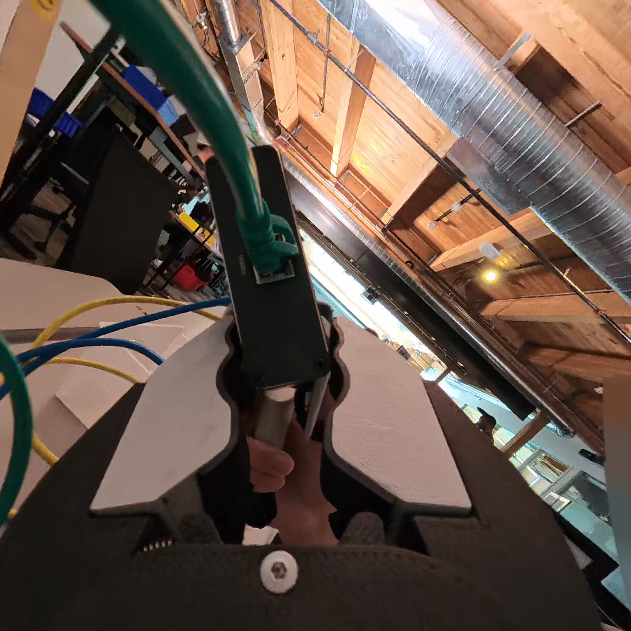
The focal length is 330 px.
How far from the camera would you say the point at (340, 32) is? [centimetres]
Roughly 393.6 centimetres

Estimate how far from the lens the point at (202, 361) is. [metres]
Roughly 0.097 metres

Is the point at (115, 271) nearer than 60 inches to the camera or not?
Yes

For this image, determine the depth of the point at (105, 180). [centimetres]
Roughly 79.1 centimetres

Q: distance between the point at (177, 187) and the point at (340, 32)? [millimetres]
Roughly 3875 millimetres

